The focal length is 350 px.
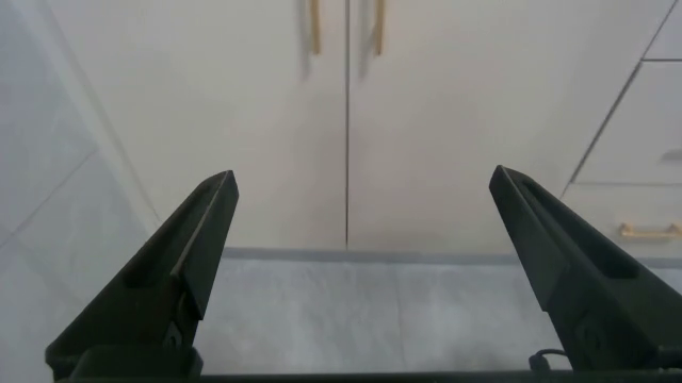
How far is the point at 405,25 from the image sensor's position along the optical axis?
0.429 m

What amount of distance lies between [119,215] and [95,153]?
124 millimetres

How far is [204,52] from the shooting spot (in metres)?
0.454

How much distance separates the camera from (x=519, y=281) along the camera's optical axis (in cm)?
82.5

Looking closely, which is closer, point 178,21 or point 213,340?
point 178,21

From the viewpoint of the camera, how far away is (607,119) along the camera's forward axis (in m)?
0.527

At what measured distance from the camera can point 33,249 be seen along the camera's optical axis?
18.47 inches

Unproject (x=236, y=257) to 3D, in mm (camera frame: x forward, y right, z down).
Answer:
(863, -257, 156)

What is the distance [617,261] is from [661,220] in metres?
0.824

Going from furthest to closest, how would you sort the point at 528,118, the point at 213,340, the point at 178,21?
the point at 213,340, the point at 528,118, the point at 178,21

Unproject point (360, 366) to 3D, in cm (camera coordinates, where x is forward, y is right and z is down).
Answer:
(70.5, 4.2, 34.9)

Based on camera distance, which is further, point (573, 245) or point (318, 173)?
point (318, 173)

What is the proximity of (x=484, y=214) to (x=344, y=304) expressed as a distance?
36.1 cm

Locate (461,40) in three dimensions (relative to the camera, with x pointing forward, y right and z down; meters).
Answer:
(0.442, 0.155, -0.196)

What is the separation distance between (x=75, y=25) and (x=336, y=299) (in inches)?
26.18

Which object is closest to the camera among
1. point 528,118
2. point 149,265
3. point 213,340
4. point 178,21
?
point 149,265

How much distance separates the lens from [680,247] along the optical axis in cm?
74.3

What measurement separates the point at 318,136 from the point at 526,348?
0.614 meters

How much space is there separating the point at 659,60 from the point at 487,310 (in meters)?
0.549

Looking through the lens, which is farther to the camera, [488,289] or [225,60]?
[488,289]

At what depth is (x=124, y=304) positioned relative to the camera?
73 mm

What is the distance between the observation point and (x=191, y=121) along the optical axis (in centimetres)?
52.5

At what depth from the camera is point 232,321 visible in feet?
2.500
